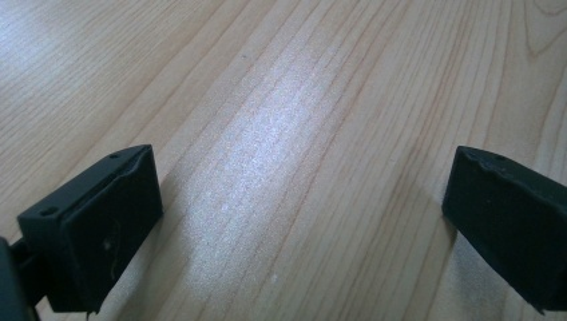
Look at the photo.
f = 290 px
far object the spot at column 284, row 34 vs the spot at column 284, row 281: the spot at column 284, row 34
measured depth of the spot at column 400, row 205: 9.9 cm
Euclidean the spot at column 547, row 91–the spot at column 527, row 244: 9.0 cm
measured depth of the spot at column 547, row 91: 11.7 cm
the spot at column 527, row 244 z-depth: 6.1 cm
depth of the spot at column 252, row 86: 11.6 cm
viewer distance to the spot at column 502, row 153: 10.6 cm
